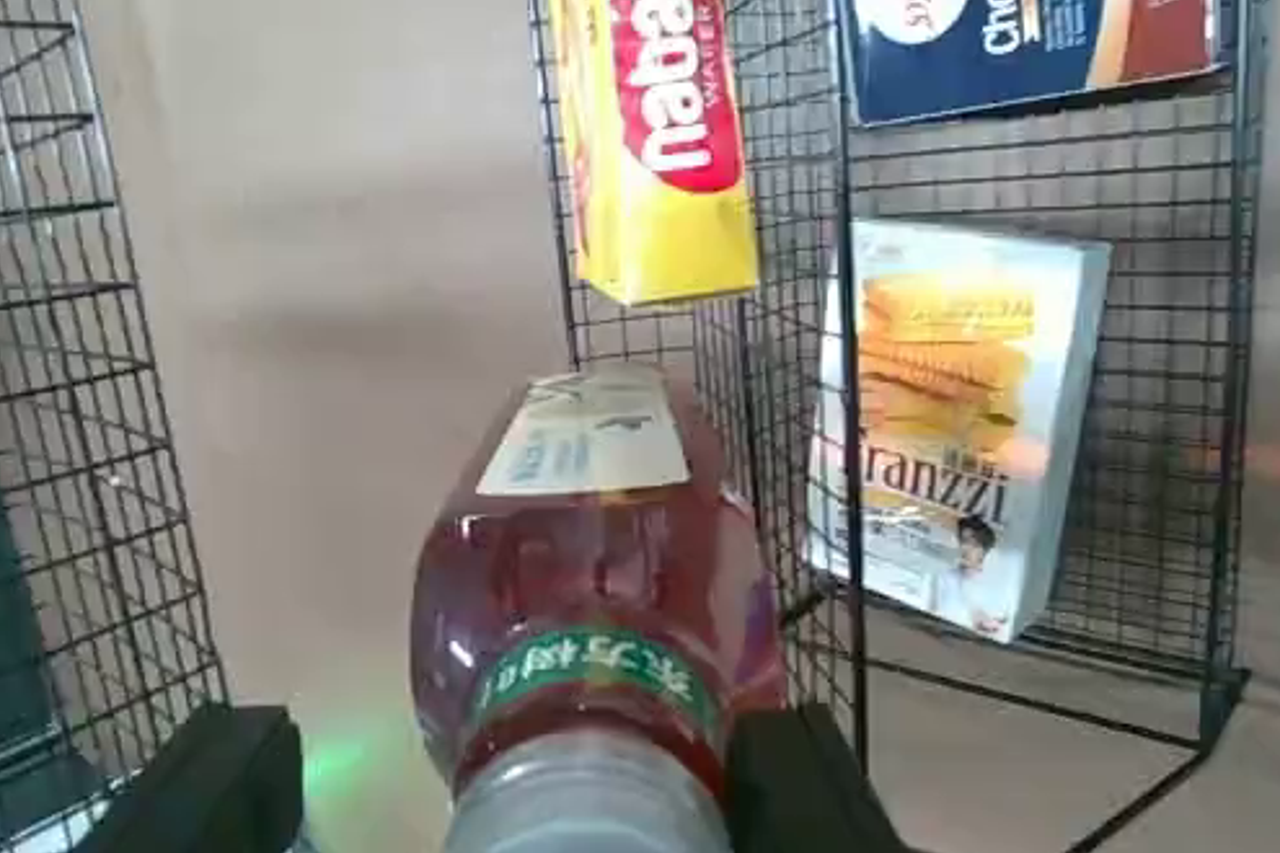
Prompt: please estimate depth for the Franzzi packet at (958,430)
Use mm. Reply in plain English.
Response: Relative to the camera, the Franzzi packet at (958,430) sits at a depth of 388 mm.

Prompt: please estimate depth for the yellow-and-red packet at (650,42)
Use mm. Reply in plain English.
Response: Relative to the camera, the yellow-and-red packet at (650,42) sits at a depth of 240 mm.

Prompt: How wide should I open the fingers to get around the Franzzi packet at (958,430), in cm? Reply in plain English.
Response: The estimated width of the Franzzi packet at (958,430) is 10.1 cm.

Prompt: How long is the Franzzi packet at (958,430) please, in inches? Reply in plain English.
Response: In the real world, the longest dimension of the Franzzi packet at (958,430) is about 6.2 in.

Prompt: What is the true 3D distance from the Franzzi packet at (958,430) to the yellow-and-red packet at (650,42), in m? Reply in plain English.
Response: The Franzzi packet at (958,430) and the yellow-and-red packet at (650,42) sit about 0.220 m from each other.

